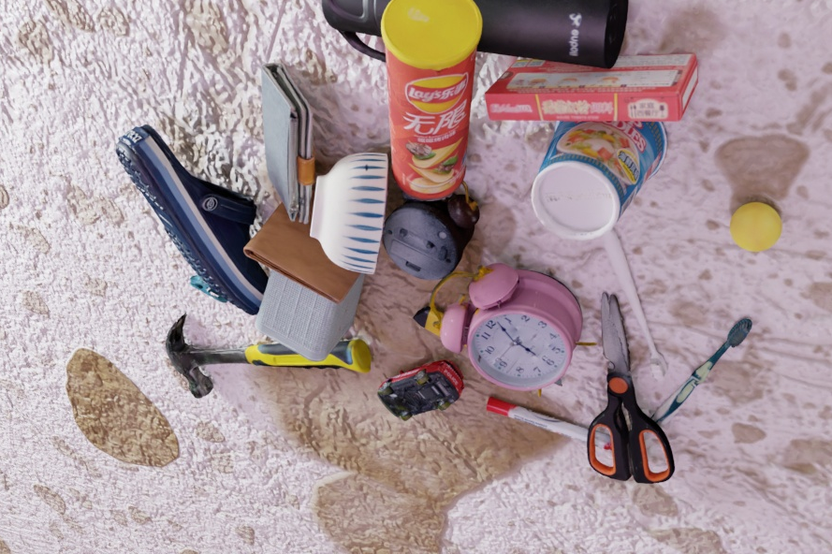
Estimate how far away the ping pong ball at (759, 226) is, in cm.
70.0
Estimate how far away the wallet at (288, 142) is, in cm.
84.2
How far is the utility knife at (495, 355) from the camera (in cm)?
92.1
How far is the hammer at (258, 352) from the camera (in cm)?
108.8
